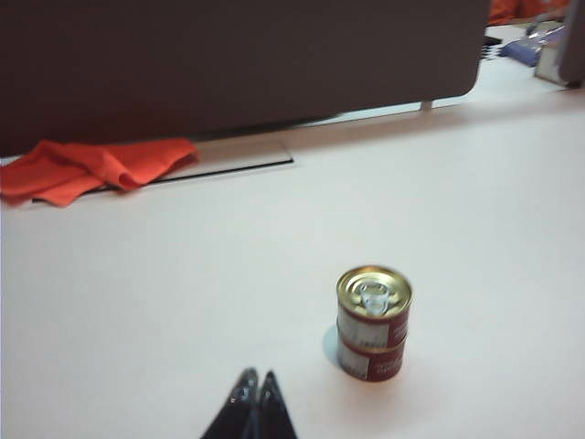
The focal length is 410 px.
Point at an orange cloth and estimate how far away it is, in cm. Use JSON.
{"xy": [56, 173], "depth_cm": 63.7}
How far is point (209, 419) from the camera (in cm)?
30.3
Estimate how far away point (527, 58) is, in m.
1.10
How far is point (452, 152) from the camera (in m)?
0.67
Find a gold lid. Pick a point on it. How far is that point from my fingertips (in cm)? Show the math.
Where the fingertips would meet: pixel (259, 387), depth ~ 9.5 cm
Gold lid: pixel (372, 292), depth ~ 30.4 cm
Ahead = object depth - fingertip depth = 30.4 - 9.5 = 20.9 cm
Right of the fingertips ~ 6.2 cm
Down from the fingertips ~ 1.5 cm
Distance = sqrt(ahead**2 + right**2 + down**2) = sqrt(20.9**2 + 6.2**2 + 1.5**2) = 21.9 cm
